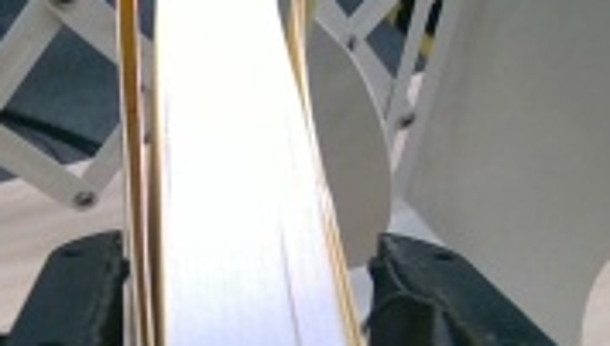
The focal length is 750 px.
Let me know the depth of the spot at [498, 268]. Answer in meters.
roughly 0.352 m
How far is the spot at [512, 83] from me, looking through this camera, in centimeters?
roughly 31.8 cm
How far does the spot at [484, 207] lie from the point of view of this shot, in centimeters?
roughly 34.9 cm
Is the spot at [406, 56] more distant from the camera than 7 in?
yes
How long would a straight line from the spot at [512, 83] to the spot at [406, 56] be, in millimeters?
roughly 45 mm
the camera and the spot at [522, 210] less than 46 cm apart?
yes
